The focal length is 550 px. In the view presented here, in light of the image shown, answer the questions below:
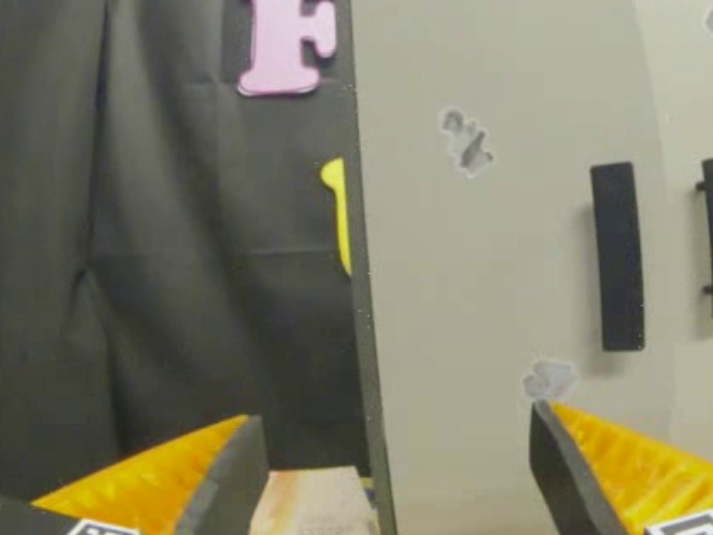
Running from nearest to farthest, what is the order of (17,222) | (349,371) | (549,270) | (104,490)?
(104,490)
(549,270)
(17,222)
(349,371)

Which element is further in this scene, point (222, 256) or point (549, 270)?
point (222, 256)

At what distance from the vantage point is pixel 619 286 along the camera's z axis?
317mm

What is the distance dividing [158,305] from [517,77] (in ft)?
2.797

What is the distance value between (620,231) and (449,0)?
252 millimetres

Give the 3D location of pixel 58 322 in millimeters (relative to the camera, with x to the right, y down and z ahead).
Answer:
(-555, 147, 913)

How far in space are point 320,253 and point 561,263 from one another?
69.4 cm

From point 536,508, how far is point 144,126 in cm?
100.8

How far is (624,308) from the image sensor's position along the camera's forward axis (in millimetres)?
315

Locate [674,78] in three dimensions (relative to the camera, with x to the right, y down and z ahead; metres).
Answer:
(0.252, -0.156, 0.347)

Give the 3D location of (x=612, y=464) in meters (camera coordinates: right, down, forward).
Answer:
(0.058, 0.057, 0.112)

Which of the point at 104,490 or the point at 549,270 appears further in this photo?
the point at 549,270

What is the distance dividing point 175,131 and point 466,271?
82.1cm

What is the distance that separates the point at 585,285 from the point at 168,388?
2.887ft

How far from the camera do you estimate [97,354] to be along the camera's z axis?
3.206 ft

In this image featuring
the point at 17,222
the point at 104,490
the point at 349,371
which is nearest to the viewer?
the point at 104,490

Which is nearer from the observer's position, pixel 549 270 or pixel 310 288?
pixel 549 270

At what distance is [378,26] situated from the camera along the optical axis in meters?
0.426

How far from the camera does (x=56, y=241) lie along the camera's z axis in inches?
36.38

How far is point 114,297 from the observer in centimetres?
99.6

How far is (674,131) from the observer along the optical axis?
1.150 ft

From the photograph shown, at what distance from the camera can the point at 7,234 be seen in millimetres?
819

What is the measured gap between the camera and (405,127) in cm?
42.3
